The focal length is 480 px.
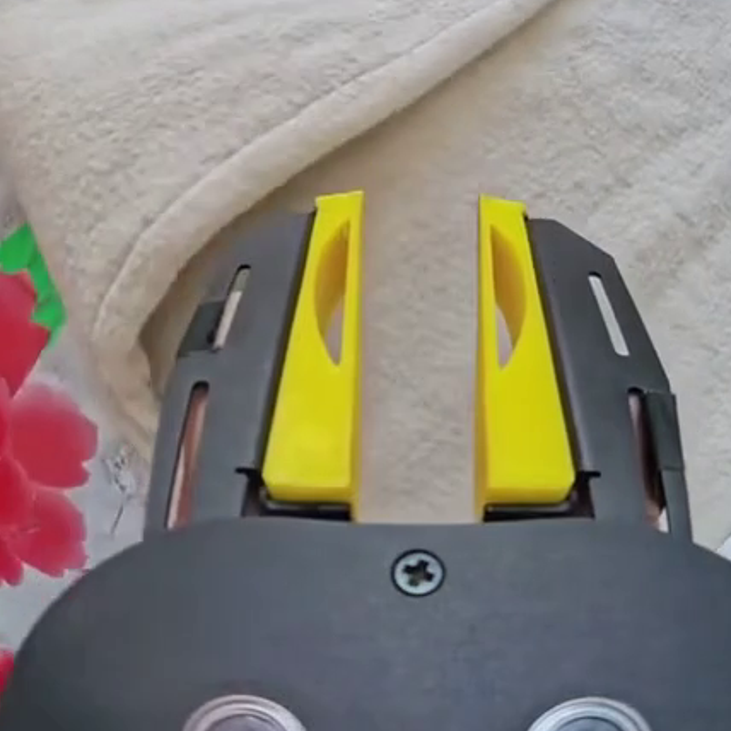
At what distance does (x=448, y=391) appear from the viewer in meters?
0.230

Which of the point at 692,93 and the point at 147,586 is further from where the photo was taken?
the point at 692,93

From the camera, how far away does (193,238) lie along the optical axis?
0.194 m

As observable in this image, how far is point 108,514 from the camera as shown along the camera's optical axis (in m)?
0.240

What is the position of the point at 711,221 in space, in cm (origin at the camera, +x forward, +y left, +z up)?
(21.9, -19.7, 6.9)

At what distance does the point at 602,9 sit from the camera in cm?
20.4

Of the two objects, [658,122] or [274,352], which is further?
[658,122]

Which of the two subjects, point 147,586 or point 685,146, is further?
point 685,146

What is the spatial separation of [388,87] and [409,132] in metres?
0.025

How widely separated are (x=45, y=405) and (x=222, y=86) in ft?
0.624

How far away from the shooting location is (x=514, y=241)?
3.90 inches

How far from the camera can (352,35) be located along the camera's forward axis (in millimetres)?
205

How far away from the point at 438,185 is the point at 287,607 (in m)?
0.205

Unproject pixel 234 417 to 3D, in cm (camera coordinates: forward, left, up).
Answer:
(7.9, 2.1, -0.9)

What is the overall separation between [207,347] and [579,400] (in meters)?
0.065

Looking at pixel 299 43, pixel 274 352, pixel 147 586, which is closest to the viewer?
pixel 147 586

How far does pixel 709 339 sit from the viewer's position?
22.5cm

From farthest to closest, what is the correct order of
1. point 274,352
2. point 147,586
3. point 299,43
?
point 299,43 > point 274,352 > point 147,586

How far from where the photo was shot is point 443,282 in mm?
224

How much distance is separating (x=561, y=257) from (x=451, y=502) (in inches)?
6.40

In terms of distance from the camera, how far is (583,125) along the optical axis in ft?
0.702

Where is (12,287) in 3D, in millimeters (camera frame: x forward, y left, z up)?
(225, 193, 26)

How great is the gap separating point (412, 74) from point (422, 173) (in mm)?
52
